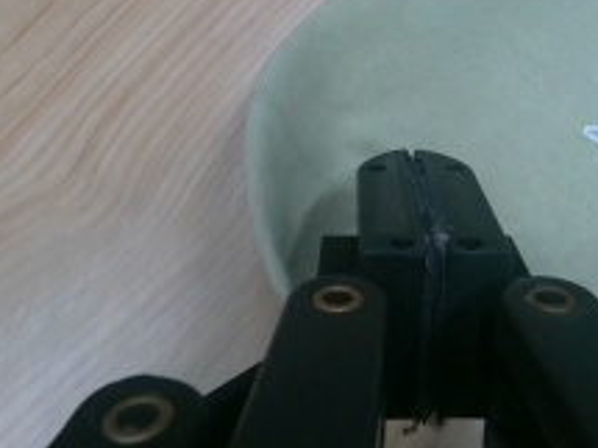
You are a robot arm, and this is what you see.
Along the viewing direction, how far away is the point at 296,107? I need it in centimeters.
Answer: Its depth is about 10.7 centimeters.
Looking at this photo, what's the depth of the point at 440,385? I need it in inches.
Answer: The camera is 3.1 inches from the point at 440,385.
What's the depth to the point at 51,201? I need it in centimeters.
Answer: It's 12.2 centimeters away.
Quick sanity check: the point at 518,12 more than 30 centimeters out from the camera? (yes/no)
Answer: no
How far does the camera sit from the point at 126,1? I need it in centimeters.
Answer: The point at 126,1 sits about 13.7 centimeters away.
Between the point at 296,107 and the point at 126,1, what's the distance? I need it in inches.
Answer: They're about 2.2 inches apart.
